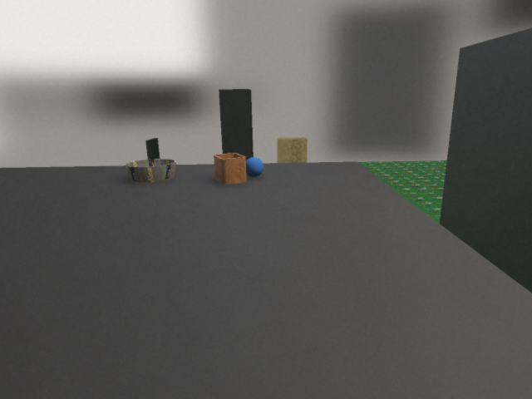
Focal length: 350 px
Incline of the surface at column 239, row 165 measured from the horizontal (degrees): 90
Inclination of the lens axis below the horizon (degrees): 16
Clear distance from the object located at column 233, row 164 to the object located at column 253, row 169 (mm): 11
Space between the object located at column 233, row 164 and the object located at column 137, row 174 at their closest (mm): 92
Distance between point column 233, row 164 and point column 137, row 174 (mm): 209
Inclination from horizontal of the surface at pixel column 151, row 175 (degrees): 77
